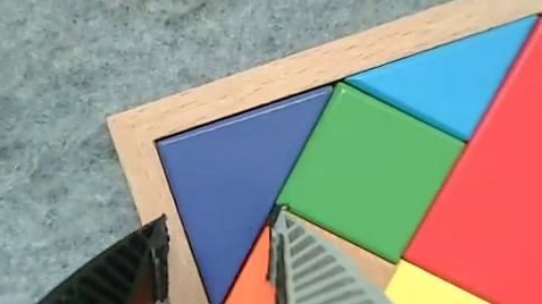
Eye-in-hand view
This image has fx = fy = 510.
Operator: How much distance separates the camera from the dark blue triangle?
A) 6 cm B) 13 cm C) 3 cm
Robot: B)
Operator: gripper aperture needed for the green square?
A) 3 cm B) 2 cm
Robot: A)
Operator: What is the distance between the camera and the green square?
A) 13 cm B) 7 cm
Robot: A)
